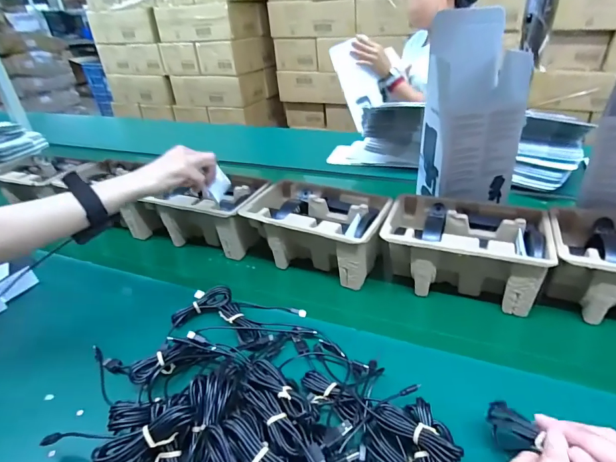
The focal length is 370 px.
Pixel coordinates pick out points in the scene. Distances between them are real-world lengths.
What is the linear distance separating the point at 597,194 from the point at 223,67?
1.883 m

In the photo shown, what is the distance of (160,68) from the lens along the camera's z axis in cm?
221.3

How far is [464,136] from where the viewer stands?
0.647 meters

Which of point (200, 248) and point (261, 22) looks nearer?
point (200, 248)

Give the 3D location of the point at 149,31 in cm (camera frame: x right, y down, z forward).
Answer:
(-88.1, -110.9, 211.2)

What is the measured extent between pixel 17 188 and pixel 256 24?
1.604 meters

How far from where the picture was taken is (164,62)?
7.160 feet

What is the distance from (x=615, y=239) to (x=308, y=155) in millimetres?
817

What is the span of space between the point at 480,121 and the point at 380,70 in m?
0.694

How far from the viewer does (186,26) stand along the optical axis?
2.004m

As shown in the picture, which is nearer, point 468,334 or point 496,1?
point 468,334

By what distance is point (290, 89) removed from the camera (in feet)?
7.181

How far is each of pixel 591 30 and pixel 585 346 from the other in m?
1.666

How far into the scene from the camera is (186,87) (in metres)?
2.230

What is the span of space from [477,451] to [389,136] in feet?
2.359

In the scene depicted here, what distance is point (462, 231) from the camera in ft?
1.887

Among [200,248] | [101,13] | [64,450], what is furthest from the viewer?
[101,13]

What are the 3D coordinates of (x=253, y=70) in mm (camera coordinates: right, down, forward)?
(-303, -905, 2124)

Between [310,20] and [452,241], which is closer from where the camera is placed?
[452,241]

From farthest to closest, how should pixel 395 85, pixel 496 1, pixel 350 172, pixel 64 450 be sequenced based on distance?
1. pixel 496 1
2. pixel 395 85
3. pixel 350 172
4. pixel 64 450

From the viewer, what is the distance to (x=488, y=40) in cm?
67.8

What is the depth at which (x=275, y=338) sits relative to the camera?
0.507m

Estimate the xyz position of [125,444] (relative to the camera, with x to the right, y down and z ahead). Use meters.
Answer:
(-0.171, 0.200, 0.356)
